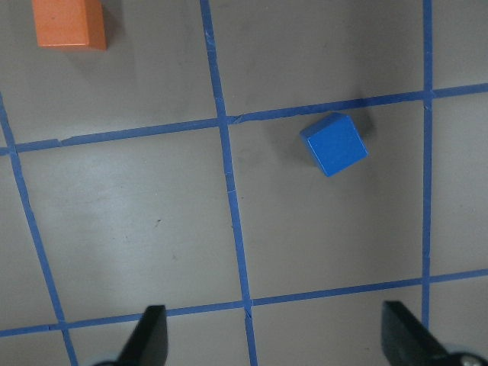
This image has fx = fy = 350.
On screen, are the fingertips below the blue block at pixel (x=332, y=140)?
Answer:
Yep.
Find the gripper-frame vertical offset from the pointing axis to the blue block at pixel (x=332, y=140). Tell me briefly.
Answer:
Move the gripper 0.078 metres up.
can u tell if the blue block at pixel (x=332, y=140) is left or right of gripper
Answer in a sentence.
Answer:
To line up with the blue block at pixel (x=332, y=140), the gripper must shift right.
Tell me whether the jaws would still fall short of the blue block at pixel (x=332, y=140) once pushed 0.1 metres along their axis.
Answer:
yep
